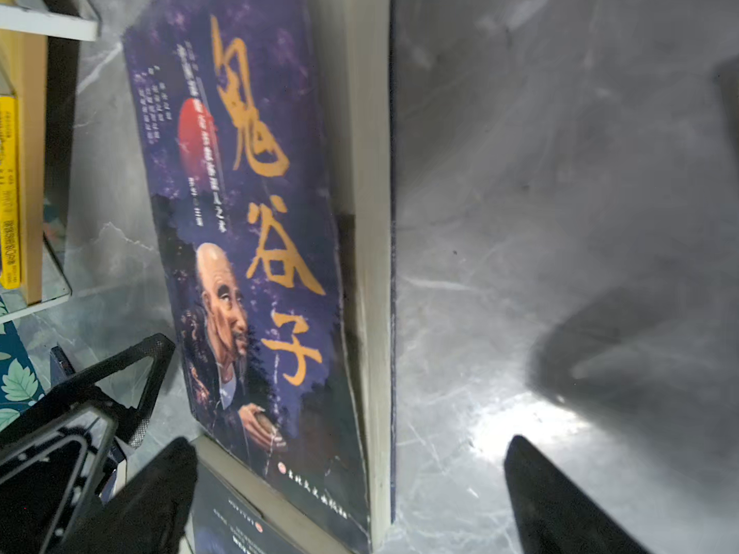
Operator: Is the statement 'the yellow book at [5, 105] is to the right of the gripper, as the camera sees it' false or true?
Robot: false
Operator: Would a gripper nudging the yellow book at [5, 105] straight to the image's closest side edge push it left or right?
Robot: left
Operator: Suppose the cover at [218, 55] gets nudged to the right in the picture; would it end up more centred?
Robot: yes
